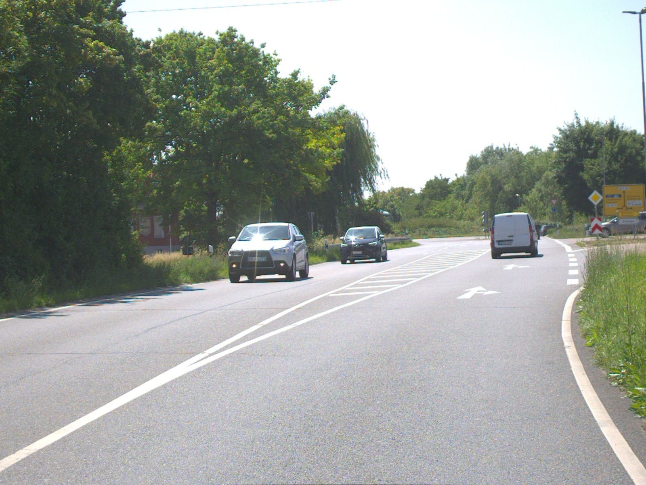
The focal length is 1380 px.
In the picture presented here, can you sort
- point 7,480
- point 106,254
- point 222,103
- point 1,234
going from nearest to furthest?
1. point 7,480
2. point 1,234
3. point 106,254
4. point 222,103

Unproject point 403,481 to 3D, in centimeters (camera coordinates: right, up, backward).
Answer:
(47, -136, -795)

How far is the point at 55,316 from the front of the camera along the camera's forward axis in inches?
840

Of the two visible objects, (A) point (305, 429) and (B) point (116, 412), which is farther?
(B) point (116, 412)

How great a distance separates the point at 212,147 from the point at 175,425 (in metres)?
61.9

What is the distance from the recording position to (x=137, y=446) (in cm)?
926

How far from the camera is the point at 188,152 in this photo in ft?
224

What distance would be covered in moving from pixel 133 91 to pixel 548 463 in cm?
2534

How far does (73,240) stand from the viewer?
1266 inches

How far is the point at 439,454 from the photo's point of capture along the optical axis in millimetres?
8803

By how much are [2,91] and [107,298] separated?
15.2 ft

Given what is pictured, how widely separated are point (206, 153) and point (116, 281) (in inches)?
1576

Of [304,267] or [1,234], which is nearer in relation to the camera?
[1,234]

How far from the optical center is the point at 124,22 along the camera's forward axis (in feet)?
105

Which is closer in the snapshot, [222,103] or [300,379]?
[300,379]

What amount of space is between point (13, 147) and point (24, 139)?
0.63m

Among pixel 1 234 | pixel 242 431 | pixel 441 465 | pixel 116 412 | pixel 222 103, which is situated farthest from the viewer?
pixel 222 103

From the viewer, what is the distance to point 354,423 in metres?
10.1

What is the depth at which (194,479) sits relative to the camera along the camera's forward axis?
26.3 ft

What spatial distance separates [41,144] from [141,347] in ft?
47.6

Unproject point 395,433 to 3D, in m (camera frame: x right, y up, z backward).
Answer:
(0.50, -1.32, -9.65)

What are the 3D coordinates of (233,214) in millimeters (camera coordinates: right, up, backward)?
(-4455, 1362, -69071)

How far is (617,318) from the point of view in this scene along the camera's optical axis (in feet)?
50.5
